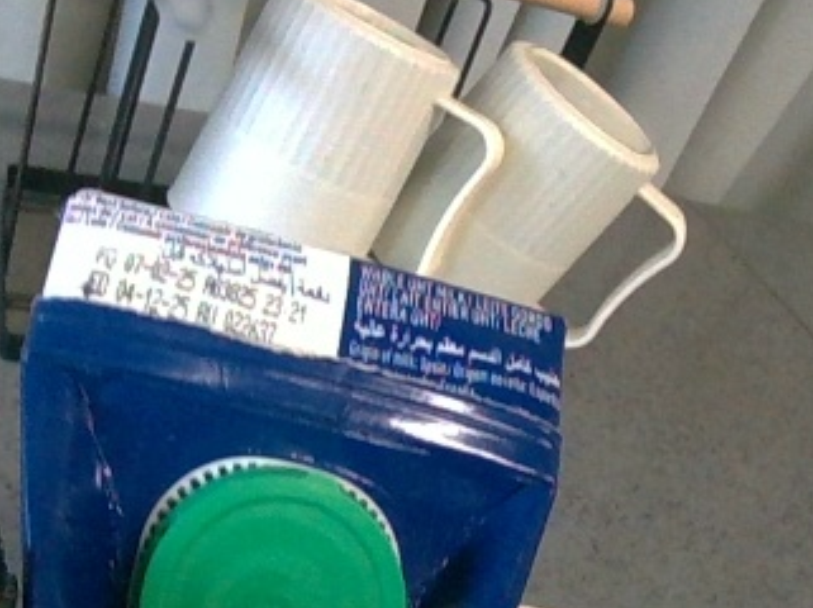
Horizontal alignment with the green cap requires moving which way, left or right? -> left
